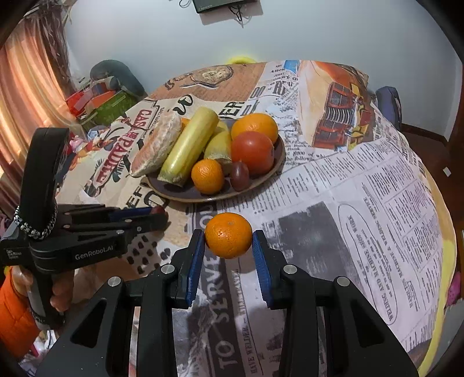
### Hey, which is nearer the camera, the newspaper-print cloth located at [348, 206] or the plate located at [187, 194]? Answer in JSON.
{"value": "newspaper-print cloth"}

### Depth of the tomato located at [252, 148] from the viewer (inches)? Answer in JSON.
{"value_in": 6.9}

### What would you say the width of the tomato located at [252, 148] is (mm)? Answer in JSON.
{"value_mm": 46}

